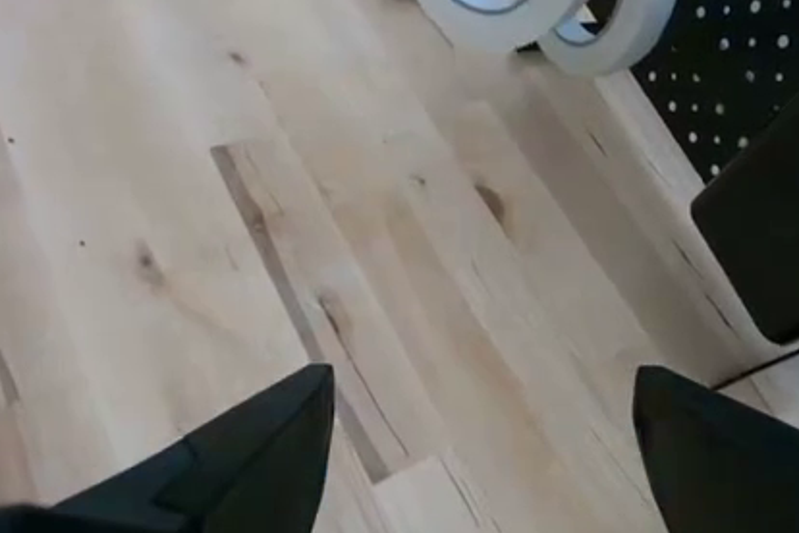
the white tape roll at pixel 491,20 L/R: right
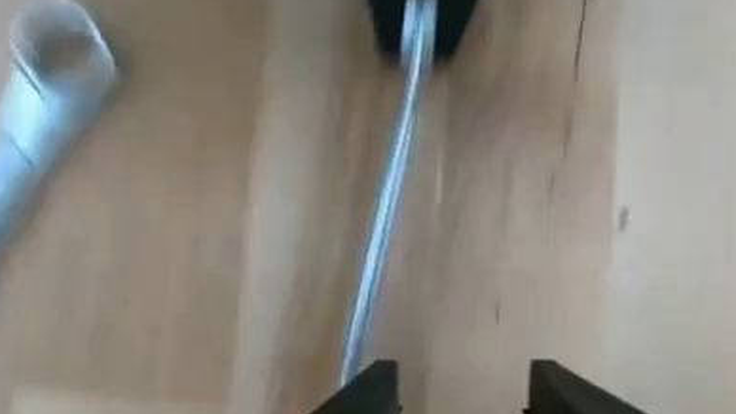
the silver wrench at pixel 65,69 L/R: left
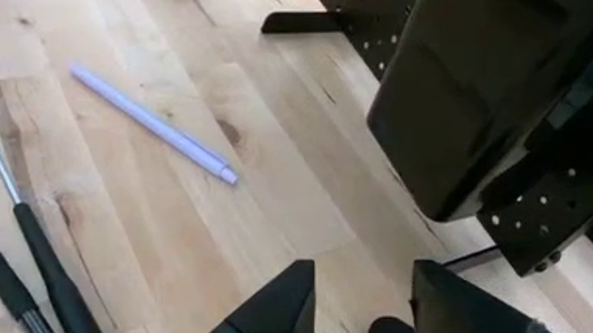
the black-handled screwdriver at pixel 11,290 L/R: left
